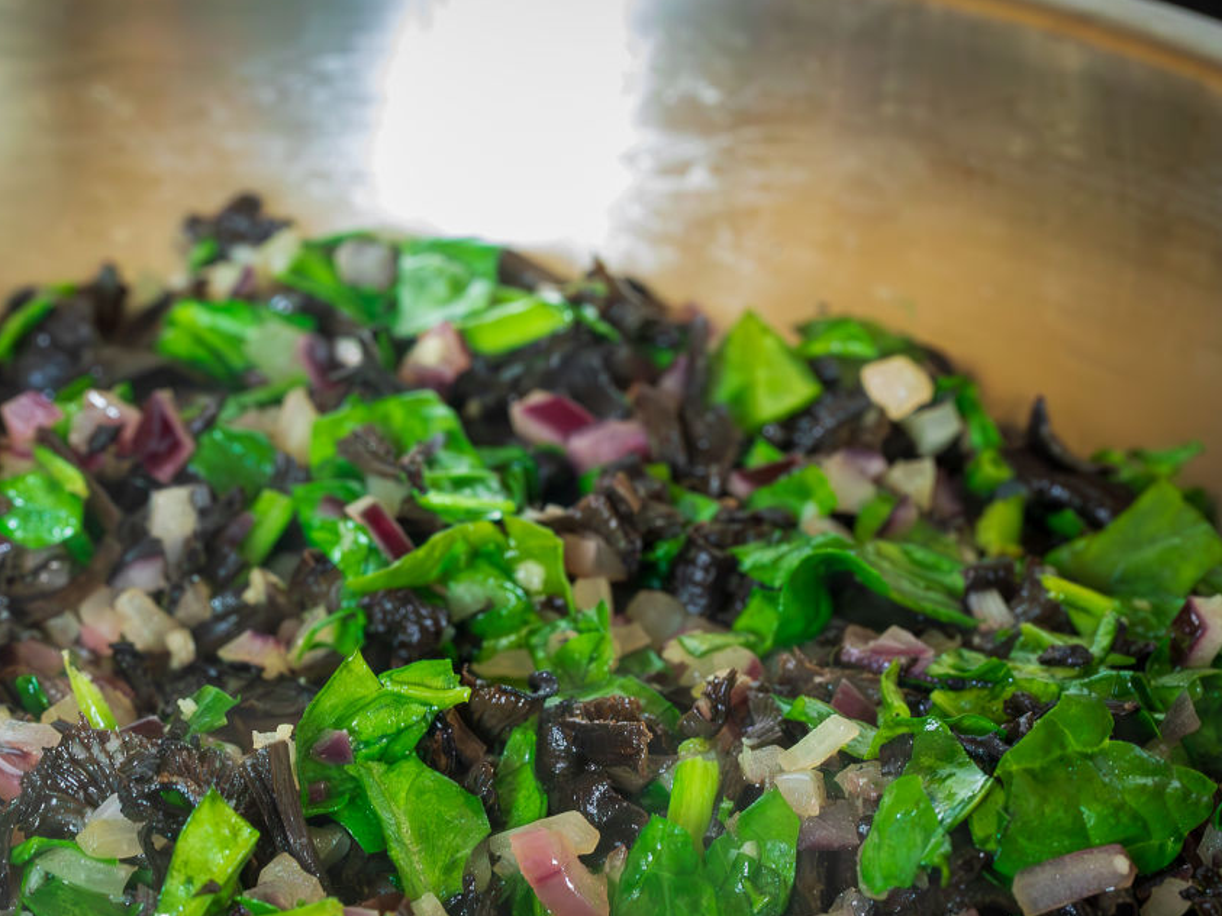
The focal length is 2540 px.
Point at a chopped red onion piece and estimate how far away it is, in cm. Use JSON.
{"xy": [1071, 879], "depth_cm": 29.4}
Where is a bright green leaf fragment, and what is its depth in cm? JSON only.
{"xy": [828, 558], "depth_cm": 34.2}
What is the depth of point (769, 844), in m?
0.298
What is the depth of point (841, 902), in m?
0.295
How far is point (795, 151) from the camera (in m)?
0.399
